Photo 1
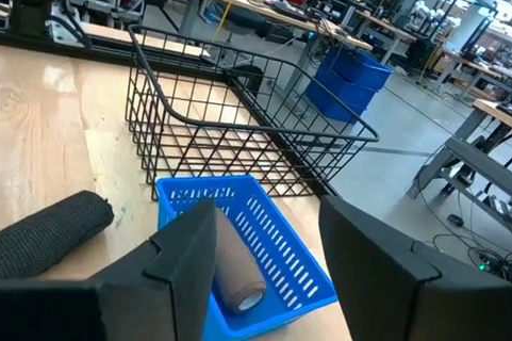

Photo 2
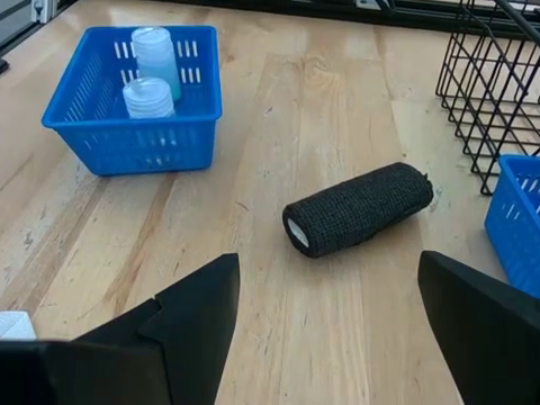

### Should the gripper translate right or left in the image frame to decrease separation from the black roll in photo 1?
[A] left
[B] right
[A] left

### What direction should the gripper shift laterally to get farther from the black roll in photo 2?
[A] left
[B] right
[A] left

